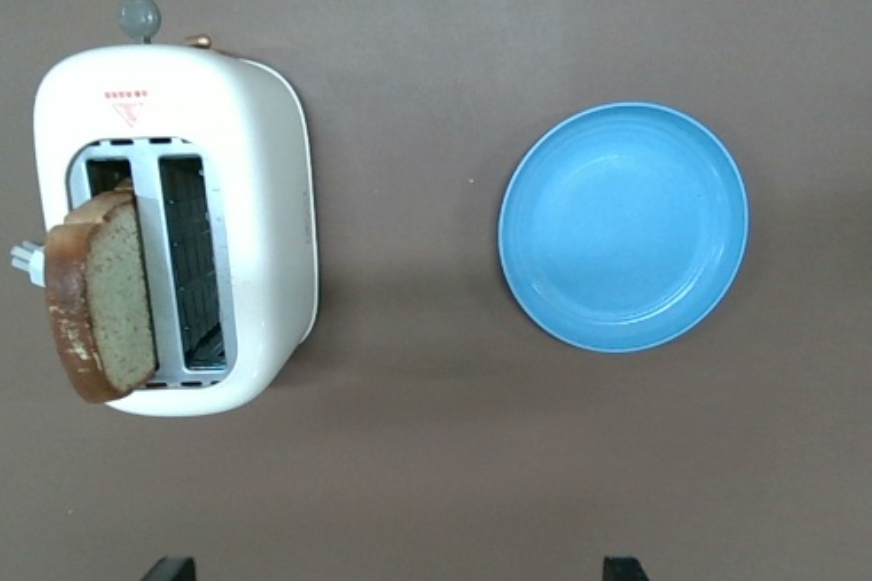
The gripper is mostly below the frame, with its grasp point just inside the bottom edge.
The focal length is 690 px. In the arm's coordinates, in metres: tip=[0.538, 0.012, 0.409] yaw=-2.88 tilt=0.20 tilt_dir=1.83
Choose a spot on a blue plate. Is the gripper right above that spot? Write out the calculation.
Blue plate: at (624, 225)
Going straight down, the gripper lands at: (432, 244)
Error right in the picture: about 0.158 m
Error up in the picture: about 0.014 m
Picture right, in the arm's axes = (cos(yaw), sin(yaw)) = (cos(-2.88), sin(-2.88)) = (-0.966, -0.259)
Picture up, in the arm's axes = (-sin(yaw), cos(yaw)) = (0.259, -0.966)
Move = error right * picture right + error up * picture up = 0.158 * (-0.966, -0.259) + 0.014 * (0.259, -0.966) = (-0.149, -0.054) m
Target = tip + move = (0.538, 0.012) + (-0.149, -0.054) = (0.389, -0.042) m
Length of the move = sqrt((-0.149)^2 + (-0.054)^2) = 0.158 m
Lined up (within 0.02 m)? 0.158 >= 0.02, so no
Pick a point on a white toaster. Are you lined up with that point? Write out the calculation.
White toaster: at (254, 199)
Going straight down, the gripper lands at: (432, 244)
Error right in the picture: about -0.100 m
Error up in the picture: about 0.058 m
Picture right, in the arm's axes = (cos(yaw), sin(yaw)) = (cos(-2.88), sin(-2.88)) = (-0.966, -0.259)
Picture up, in the arm's axes = (-sin(yaw), cos(yaw)) = (0.259, -0.966)
Move = error right * picture right + error up * picture up = -0.100 * (-0.966, -0.259) + 0.058 * (0.259, -0.966) = (0.112, -0.030) m
Target = tip + move = (0.538, 0.012) + (0.112, -0.030) = (0.650, -0.018) m
Length of the move = sqrt(0.112^2 + (-0.030)^2) = 0.116 m
Lined up (within 0.02 m)? 0.116 >= 0.02, so no
